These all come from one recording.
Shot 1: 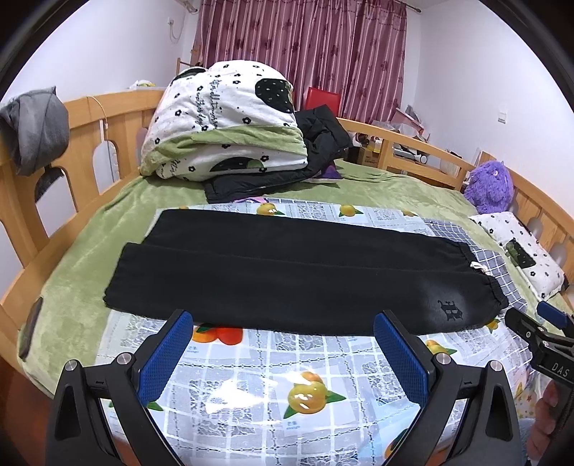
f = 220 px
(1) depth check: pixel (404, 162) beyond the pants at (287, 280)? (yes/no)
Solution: yes
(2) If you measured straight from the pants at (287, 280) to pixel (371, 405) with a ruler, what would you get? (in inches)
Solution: The pants at (287, 280) and pixel (371, 405) are 9.9 inches apart.
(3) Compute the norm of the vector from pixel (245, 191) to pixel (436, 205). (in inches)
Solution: Pixel (245, 191) and pixel (436, 205) are 35.6 inches apart.
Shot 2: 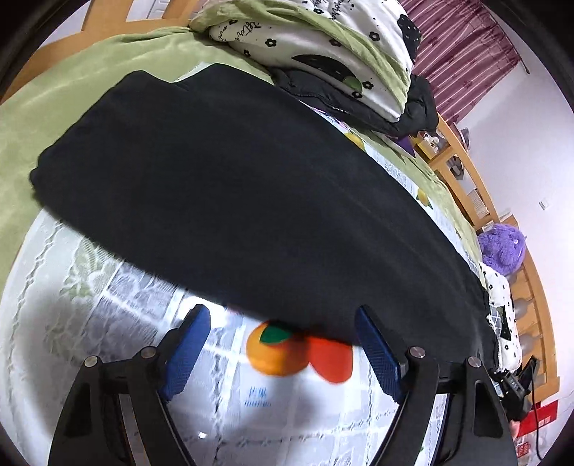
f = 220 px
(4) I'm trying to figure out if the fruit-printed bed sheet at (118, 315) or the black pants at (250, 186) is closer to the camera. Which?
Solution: Between the fruit-printed bed sheet at (118, 315) and the black pants at (250, 186), the one that comes first in depth is the fruit-printed bed sheet.
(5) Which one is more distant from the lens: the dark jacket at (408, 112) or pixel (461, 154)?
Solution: Seen from the camera, of the dark jacket at (408, 112) and pixel (461, 154) the further one is pixel (461, 154).
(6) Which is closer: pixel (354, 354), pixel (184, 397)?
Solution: Looking at pixel (354, 354) and pixel (184, 397), what sits nearer the lens is pixel (184, 397).
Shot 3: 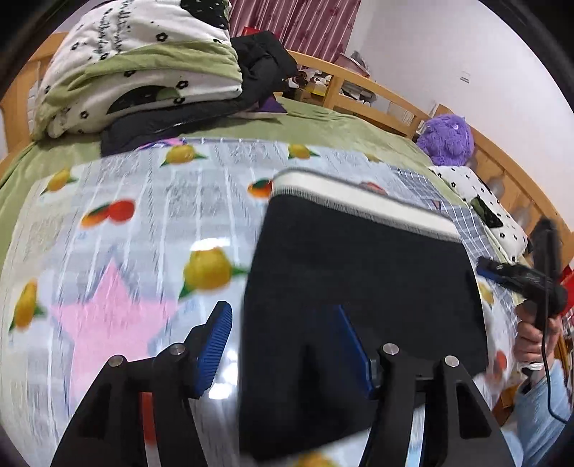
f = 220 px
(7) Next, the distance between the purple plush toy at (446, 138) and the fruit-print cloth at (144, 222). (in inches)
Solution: As the crow flies, the purple plush toy at (446, 138) to the fruit-print cloth at (144, 222) is 57.6 inches.
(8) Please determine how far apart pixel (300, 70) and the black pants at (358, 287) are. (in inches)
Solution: The segment joining pixel (300, 70) and the black pants at (358, 287) has a length of 77.8 inches.
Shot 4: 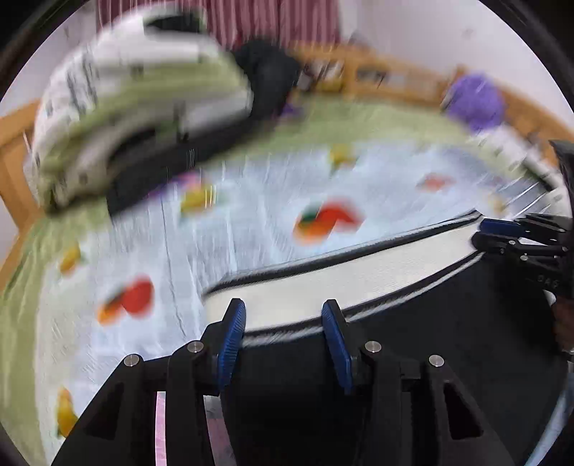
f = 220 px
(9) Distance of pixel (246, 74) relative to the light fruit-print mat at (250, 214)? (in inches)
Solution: A string stretched from the light fruit-print mat at (250, 214) to pixel (246, 74) would measure 18.5 inches.
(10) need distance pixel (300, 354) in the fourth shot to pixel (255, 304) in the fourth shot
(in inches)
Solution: The distance separating pixel (300, 354) in the fourth shot and pixel (255, 304) in the fourth shot is roughly 1.6 inches.
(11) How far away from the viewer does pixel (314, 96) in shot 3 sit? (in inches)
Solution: From where the picture was taken, pixel (314, 96) in shot 3 is about 56.6 inches away.
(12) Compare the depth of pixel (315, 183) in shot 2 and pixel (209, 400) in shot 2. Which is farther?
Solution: For pixel (315, 183) in shot 2 versus pixel (209, 400) in shot 2, the deeper object is pixel (315, 183) in shot 2.
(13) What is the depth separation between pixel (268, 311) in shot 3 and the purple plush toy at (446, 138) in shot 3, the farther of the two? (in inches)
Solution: Compared with pixel (268, 311) in shot 3, the purple plush toy at (446, 138) in shot 3 is farther from the lens by 29.3 inches.
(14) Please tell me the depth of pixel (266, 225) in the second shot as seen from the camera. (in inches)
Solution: Pixel (266, 225) in the second shot lies at roughly 5.9 inches from the camera.
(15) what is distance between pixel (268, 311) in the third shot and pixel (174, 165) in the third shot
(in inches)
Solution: The estimated distance from pixel (174, 165) in the third shot to pixel (268, 311) in the third shot is 11.2 inches.
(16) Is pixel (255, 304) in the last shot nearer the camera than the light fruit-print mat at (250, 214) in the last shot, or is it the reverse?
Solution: Comparing how far pixel (255, 304) in the last shot and the light fruit-print mat at (250, 214) in the last shot are from the camera, the nearer is pixel (255, 304) in the last shot.
